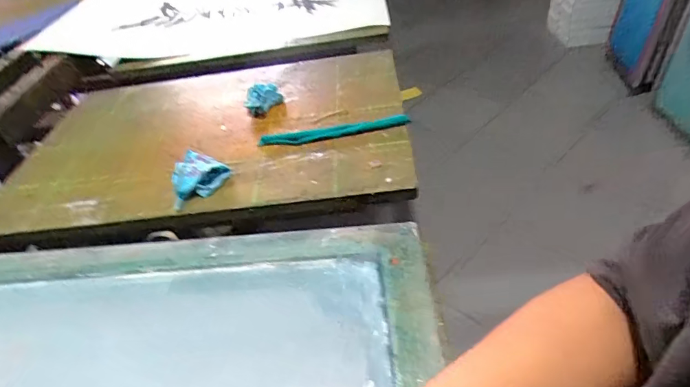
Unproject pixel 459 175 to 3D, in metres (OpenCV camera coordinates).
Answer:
(0.141, -0.022, 0.561)

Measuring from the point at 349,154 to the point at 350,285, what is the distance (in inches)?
9.60

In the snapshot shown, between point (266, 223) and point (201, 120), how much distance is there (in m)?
0.261

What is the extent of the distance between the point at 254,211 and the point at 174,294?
169 millimetres

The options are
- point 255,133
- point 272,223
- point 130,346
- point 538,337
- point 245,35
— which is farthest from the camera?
point 245,35

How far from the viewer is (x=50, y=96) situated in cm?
91.2

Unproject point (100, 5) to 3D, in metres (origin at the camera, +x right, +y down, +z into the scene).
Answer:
(-0.824, -0.634, 1.537)

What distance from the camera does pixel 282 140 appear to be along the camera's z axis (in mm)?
634

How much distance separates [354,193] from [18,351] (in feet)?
1.156

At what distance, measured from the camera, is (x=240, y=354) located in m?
0.357

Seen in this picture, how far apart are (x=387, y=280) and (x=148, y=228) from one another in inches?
13.02

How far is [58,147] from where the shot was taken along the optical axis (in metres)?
0.689

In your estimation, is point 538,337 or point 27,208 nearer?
point 538,337

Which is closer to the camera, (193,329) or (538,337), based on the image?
(538,337)

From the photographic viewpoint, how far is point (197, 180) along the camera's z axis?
1.894 ft

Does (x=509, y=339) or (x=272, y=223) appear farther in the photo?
(x=272, y=223)

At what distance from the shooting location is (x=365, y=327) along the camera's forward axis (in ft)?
1.199

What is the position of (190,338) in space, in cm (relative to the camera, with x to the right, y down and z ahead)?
(-12.7, 12.0, 37.5)

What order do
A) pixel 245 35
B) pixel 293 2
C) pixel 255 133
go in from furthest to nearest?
pixel 245 35, pixel 293 2, pixel 255 133

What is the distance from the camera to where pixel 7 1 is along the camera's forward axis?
1445mm

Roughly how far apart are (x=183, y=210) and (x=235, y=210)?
0.065 metres

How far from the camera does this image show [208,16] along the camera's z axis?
117.8 centimetres

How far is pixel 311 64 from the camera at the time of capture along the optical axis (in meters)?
0.799
